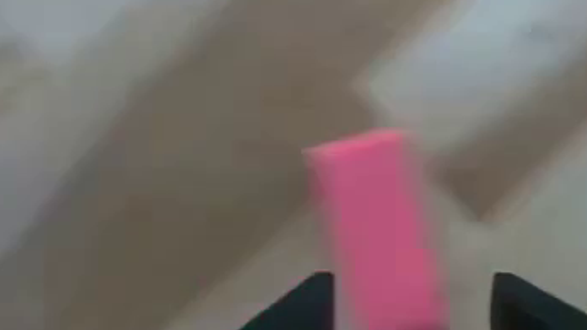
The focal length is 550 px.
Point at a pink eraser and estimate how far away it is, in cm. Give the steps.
Location: (378, 237)
Edges: (334, 257), (430, 230)
Span in the image = √((430 - 334)² + (257 - 230)²) = 100 px
Real span ≈ 2.3 cm
Depth = focal length · real span / span in the image = 550 · 2.3 / 100 = 12.7 cm
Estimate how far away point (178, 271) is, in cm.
12.2
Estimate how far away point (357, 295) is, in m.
0.12
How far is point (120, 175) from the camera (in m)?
0.12
